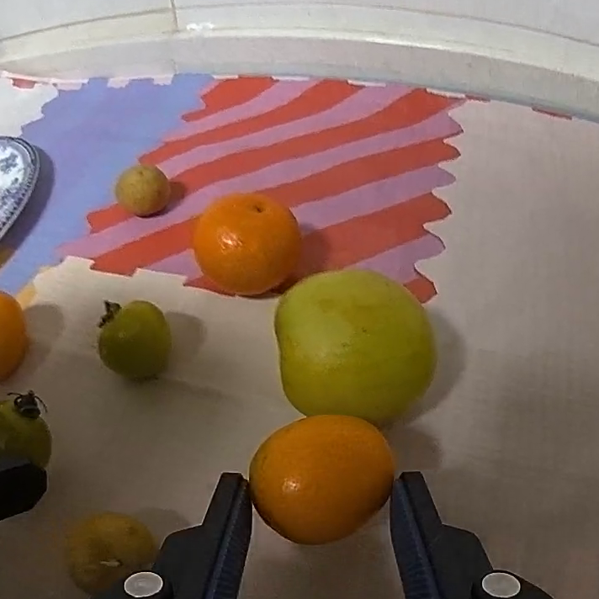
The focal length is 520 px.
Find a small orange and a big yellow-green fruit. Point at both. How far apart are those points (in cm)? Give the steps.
Small orange: pixel (322, 478), depth ≈ 11.2 cm
Big yellow-green fruit: pixel (356, 346), depth ≈ 14.1 cm
Difference across the image ≈ 3.1 cm
Depth difference = 14.1 - 11.2 = 2.9 cm
Distance = √(difference across the image² + depth difference²) = √(3.1² + 2.9²) = 4.2 cm
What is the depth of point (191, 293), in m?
0.214
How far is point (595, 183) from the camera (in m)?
0.253
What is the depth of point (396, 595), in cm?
13.7
